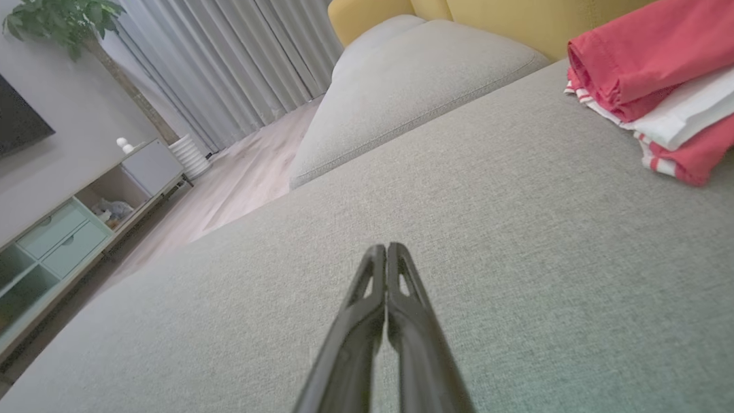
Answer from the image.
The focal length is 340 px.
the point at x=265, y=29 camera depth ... 3.33 metres
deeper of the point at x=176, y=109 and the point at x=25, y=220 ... The point at x=176, y=109
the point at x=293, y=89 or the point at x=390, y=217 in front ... The point at x=390, y=217
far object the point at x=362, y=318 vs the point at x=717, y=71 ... The point at x=717, y=71
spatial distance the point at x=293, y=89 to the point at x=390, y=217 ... 3.61 metres
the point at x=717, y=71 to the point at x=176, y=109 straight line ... 4.29 metres
